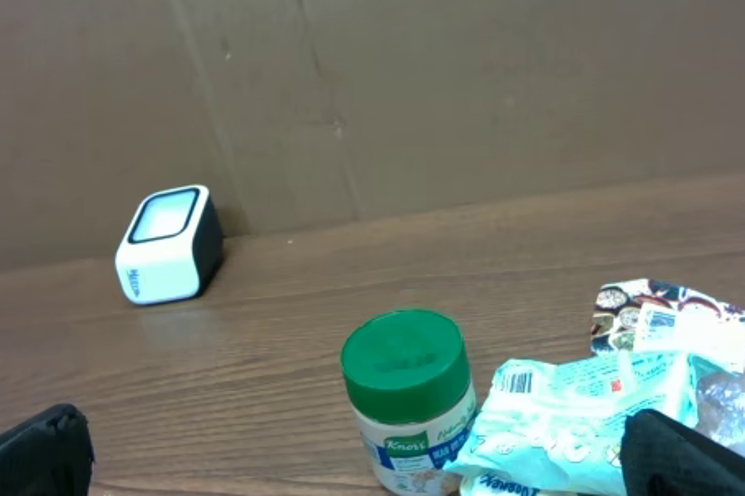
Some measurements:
fingertip plane to the green-lidded jar at x=403, y=358:
5.9 inches
claw alignment to the packet at x=543, y=440:
right: 3.1 inches, down: 4.4 inches
forward gap from fingertips along the tool axis to the packet at x=543, y=440:
4.3 inches
the green-lidded jar at x=403, y=358 side relative to gripper (left/right):
right
